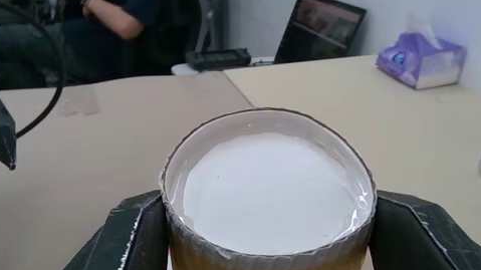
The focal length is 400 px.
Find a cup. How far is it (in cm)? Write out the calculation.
Pixel: (269, 196)
Edge pixels: (171, 242), (367, 242)
Size in the image = 367 - 171 = 196 px
True size ~ 4.7 cm
Depth = focal length * true size / size in the image = 400 * 4.7 / 196 = 9.6 cm
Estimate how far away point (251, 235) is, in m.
0.089
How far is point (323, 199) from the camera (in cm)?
9.9
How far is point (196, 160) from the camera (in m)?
0.111
